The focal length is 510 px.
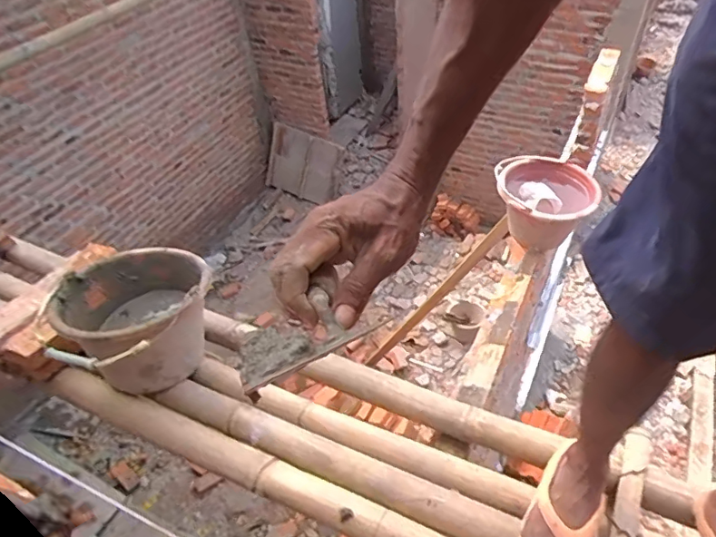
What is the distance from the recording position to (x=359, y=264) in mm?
370

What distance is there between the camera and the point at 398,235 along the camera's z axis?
1.221 feet

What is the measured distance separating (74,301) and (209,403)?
0.309m

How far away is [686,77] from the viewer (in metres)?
0.400

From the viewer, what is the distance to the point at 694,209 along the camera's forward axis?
1.351 feet

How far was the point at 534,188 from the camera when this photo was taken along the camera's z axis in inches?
48.62

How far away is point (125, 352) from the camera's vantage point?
33.72 inches

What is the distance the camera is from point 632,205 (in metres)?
0.500

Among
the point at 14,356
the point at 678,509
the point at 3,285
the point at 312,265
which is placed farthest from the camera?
the point at 3,285

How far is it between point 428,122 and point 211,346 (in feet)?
2.678

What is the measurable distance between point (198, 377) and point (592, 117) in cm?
169.5

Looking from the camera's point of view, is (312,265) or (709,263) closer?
(312,265)

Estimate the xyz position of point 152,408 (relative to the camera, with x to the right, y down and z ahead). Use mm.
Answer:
(-384, 263, 988)

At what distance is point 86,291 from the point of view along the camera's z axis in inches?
39.85

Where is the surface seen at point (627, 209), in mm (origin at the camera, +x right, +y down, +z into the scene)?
(278, -61, 505)

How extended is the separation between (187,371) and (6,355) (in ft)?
1.115

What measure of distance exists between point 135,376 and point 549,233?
0.979 meters

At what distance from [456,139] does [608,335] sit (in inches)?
13.35

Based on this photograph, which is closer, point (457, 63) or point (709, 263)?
point (457, 63)

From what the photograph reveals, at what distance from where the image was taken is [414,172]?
1.269ft

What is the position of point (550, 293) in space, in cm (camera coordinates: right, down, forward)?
(60.9, 7.9, 156.4)

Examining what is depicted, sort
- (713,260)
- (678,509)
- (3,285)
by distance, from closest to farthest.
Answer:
1. (713,260)
2. (678,509)
3. (3,285)

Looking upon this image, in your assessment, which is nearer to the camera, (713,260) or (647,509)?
(713,260)
